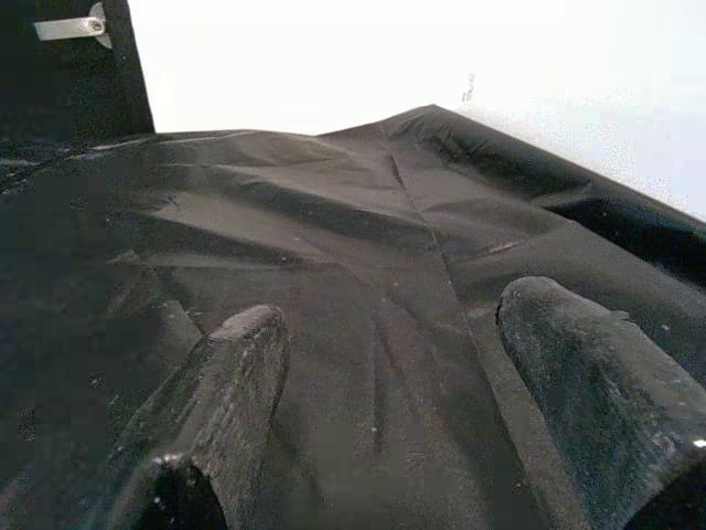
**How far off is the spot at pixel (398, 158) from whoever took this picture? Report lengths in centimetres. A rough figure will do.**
Somewhere near 39 centimetres.

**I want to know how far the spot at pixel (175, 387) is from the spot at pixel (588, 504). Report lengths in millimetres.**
I get 66 millimetres.

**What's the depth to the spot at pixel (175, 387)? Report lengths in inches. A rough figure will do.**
3 inches.

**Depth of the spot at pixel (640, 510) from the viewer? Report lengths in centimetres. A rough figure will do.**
6 centimetres or so.

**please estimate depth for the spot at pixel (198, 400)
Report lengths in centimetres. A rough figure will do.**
About 6 centimetres from the camera.

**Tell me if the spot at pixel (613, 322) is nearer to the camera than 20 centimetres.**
yes

